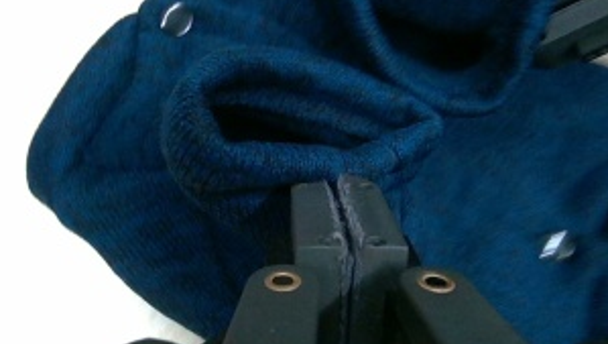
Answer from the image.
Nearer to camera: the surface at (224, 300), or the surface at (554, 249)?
surface at (224, 300)
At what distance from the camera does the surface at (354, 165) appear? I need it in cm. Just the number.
12.3
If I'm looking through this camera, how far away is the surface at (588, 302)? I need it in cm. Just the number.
18.2
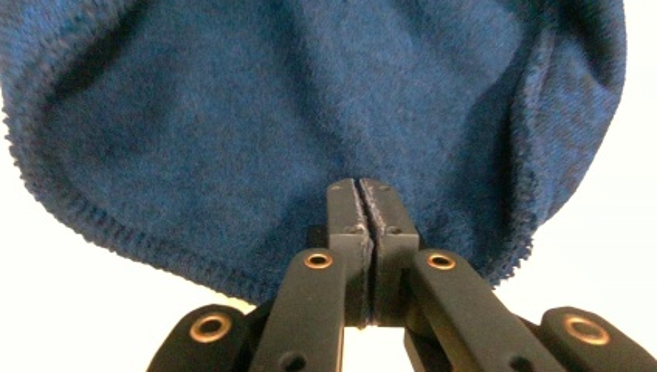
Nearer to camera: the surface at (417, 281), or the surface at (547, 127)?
surface at (417, 281)
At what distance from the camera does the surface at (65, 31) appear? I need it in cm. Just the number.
9.1
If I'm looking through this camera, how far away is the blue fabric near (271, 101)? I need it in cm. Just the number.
10.5
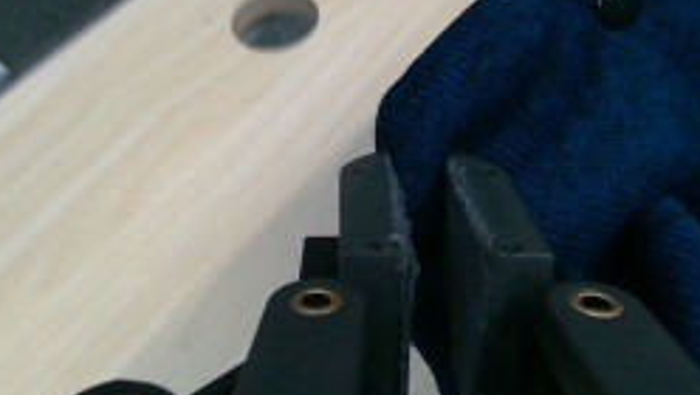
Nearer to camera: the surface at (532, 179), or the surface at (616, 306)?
surface at (616, 306)
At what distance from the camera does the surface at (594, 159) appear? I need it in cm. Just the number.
10.9
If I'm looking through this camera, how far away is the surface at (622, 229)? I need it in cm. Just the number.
10.9
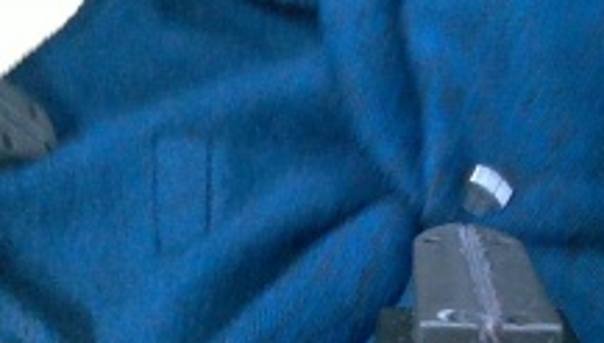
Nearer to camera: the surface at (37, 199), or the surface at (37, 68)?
surface at (37, 199)
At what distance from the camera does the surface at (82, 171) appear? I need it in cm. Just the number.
19.6
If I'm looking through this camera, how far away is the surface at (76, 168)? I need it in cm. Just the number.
19.7
